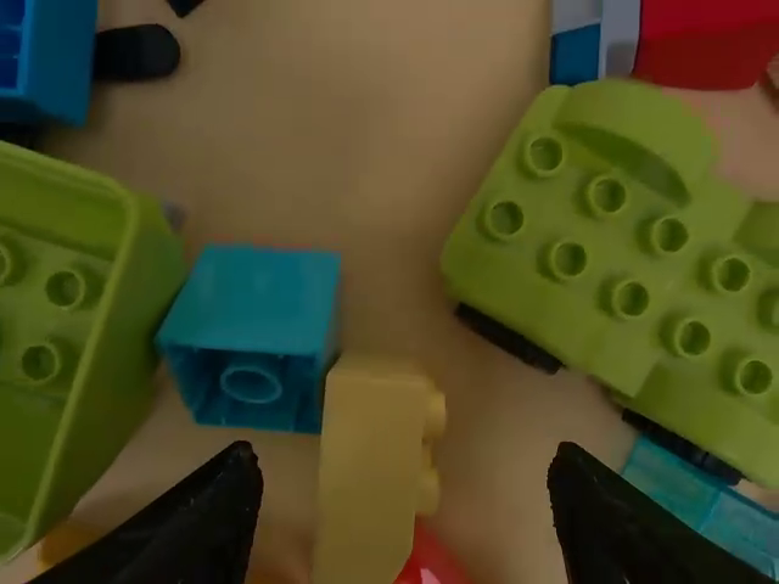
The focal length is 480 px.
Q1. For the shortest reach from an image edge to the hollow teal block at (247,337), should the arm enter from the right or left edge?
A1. left

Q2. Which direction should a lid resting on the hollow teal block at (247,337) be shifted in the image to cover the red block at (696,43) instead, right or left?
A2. right

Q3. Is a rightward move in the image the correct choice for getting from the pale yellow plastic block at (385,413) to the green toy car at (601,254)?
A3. yes

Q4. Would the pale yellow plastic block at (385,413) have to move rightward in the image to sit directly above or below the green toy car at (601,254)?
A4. yes

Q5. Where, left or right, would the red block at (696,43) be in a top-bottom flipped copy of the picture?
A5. right

